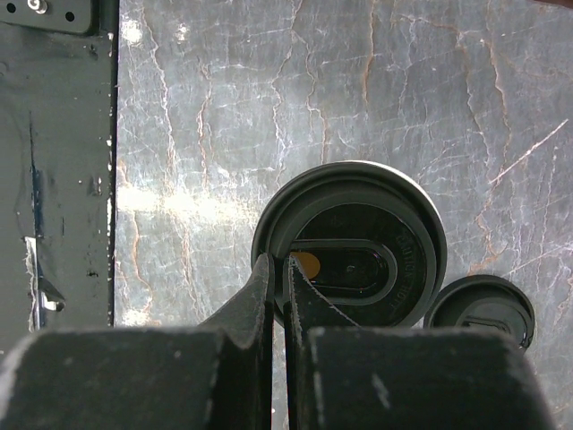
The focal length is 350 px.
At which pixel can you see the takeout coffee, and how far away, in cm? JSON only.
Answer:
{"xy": [349, 242], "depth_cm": 15.6}

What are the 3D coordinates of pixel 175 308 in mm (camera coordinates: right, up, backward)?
(-95, -81, -303)

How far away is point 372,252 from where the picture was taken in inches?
6.24

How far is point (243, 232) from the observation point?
284 mm

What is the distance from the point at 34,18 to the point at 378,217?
0.269 m

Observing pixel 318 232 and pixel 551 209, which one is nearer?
pixel 318 232

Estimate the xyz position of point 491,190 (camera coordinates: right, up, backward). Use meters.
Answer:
(0.160, 0.020, -0.270)

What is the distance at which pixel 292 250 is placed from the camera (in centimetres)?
15.8

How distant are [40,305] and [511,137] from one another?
408mm

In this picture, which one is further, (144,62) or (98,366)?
(144,62)

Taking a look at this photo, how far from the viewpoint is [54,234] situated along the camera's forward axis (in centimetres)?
28.6

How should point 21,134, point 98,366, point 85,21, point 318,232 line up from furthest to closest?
point 21,134
point 85,21
point 318,232
point 98,366

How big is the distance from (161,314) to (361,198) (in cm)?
23.0

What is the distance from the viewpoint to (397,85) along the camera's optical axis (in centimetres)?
25.3

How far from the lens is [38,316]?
304 millimetres

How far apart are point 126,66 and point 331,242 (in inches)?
8.18

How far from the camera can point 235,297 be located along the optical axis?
3.89 inches

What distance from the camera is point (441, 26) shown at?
243 millimetres
